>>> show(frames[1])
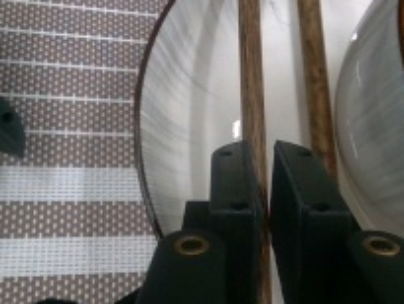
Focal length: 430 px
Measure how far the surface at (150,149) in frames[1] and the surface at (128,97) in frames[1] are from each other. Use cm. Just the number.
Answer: 4.1
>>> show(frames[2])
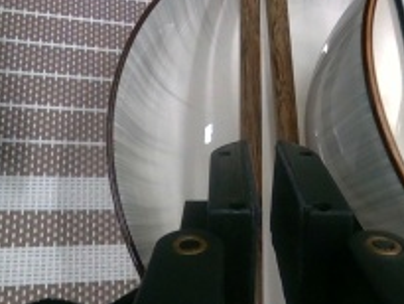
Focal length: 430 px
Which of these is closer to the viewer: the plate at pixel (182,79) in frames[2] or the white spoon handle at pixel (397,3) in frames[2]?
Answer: white spoon handle
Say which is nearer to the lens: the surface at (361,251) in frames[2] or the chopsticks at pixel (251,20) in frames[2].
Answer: surface at (361,251) in frames[2]
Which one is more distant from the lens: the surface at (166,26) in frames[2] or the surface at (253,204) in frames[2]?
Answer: surface at (166,26) in frames[2]
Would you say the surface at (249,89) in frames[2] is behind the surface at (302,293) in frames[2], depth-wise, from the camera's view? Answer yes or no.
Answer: yes
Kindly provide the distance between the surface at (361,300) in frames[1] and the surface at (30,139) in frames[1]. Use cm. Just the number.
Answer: 11.5
